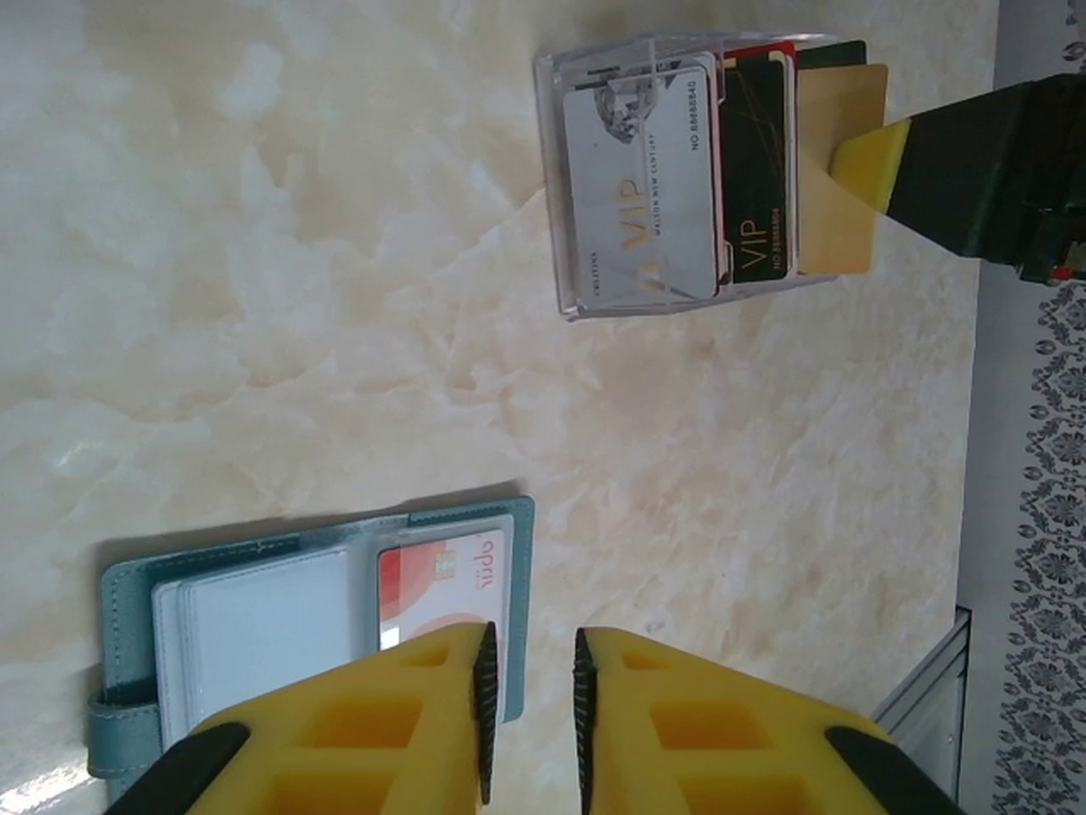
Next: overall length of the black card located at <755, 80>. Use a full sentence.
The object referred to as the black card located at <755, 80> is roughly 89 mm long.
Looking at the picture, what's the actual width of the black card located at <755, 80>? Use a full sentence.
The width across the black card located at <755, 80> works out to 27 mm.
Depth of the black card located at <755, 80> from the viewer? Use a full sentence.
Relative to the camera, the black card located at <755, 80> sits at a depth of 261 mm.
